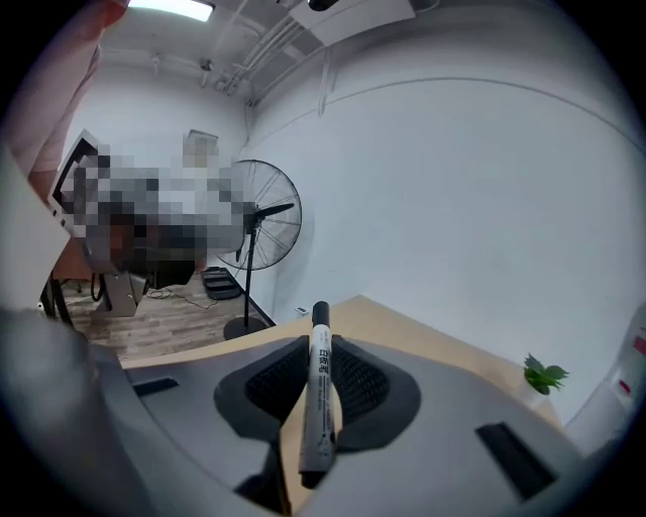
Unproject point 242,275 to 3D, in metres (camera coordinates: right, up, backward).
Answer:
(-1.010, -0.184, -1.774)

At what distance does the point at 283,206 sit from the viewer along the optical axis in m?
0.903

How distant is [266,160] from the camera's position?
4.569 feet

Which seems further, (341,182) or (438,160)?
(341,182)

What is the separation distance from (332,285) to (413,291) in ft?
1.467

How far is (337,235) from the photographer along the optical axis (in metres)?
0.868

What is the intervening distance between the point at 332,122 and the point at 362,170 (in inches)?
20.43

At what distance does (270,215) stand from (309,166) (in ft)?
1.562

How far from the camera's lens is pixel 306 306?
1.042 m

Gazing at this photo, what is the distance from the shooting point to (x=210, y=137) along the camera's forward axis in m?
1.487

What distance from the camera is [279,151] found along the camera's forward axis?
49.42 inches

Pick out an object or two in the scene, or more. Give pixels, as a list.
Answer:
- marker (318, 395)

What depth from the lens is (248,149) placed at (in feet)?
5.729

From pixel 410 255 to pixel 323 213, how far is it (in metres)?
0.565

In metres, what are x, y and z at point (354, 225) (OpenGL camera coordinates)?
(0.170, 0.187, -0.797)

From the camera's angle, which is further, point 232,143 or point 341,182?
point 232,143

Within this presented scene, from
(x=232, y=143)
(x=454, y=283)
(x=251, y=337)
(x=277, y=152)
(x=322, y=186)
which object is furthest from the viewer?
(x=232, y=143)

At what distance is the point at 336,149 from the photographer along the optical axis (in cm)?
85.3
